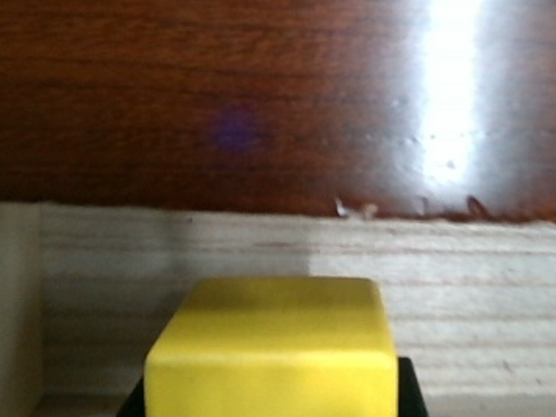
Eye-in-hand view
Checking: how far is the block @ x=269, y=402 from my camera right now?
120 mm
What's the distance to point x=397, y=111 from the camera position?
114 mm
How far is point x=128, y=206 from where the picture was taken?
116 mm
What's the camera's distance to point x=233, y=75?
112 mm
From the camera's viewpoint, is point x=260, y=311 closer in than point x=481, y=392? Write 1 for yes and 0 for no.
1
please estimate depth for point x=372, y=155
115 mm
